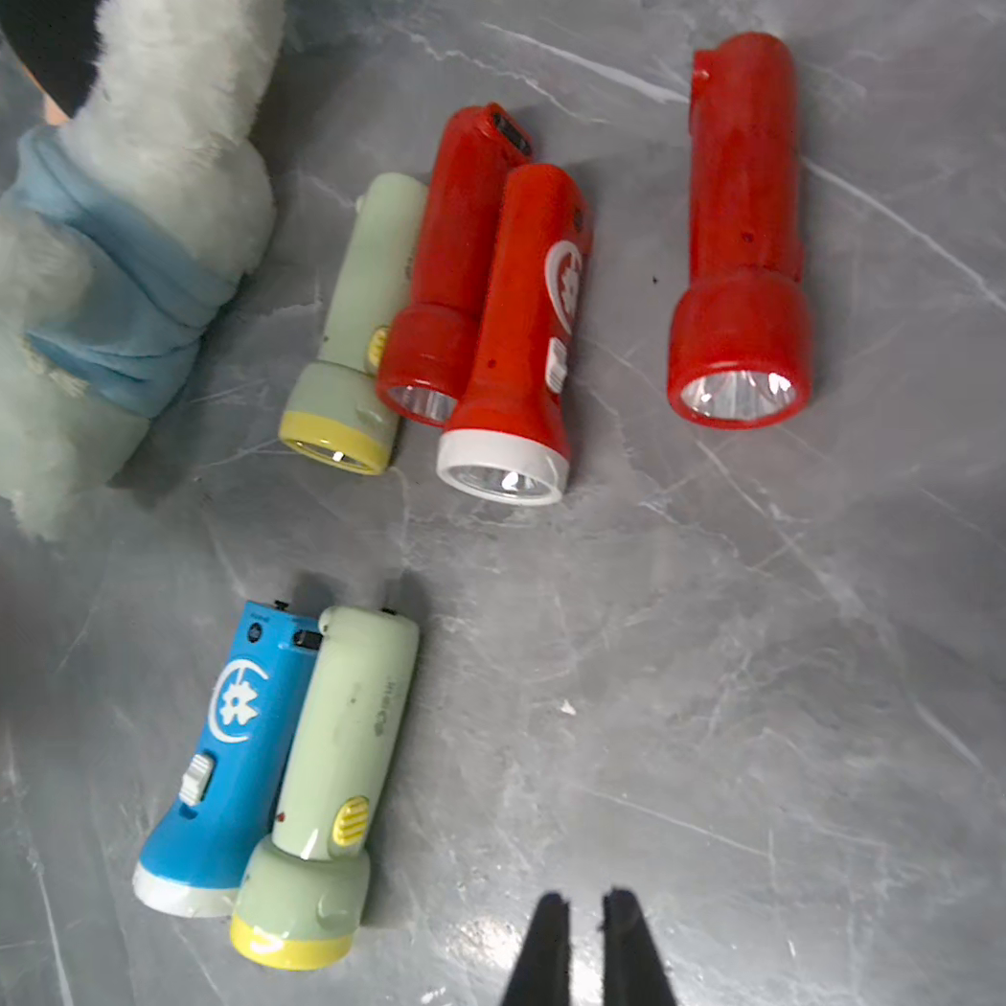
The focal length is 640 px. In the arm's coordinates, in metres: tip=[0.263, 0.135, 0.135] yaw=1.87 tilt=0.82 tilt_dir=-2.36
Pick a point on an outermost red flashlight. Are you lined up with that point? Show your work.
Outermost red flashlight: at (502, 452)
Spot straight below the gripper: (748, 825)
Offset right in the image ≈ -0.065 m
Offset up in the image ≈ 0.112 m
Image right, in the arm's axes = (cos(yaw), sin(yaw)) = (cos(1.87), sin(1.87)) = (-0.295, 0.956)
Image up, in the arm's axes = (-sin(yaw), cos(yaw)) = (-0.956, -0.295)
Move = offset right × image right + offset up × image up = -0.065 × (-0.295, 0.956) + 0.112 × (-0.956, -0.295) = (-0.088, -0.095) m
Target = tip + move = (0.263, 0.135) + (-0.088, -0.095) = (0.175, 0.040) m
Distance to move = √((-0.088)² + (-0.095)²) = 0.129 m
Lined up (within 0.02 m)? 0.129 ≥ 0.02, so no
